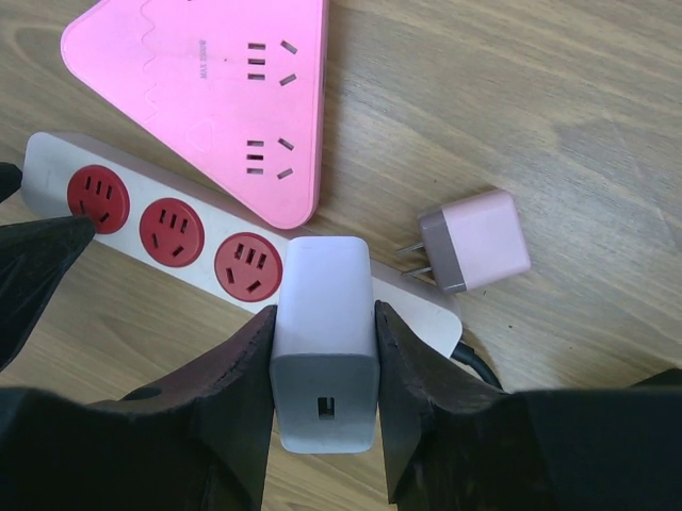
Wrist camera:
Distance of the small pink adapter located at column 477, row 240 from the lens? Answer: Approx. 19.3cm
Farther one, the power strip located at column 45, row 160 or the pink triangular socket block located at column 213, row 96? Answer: The power strip
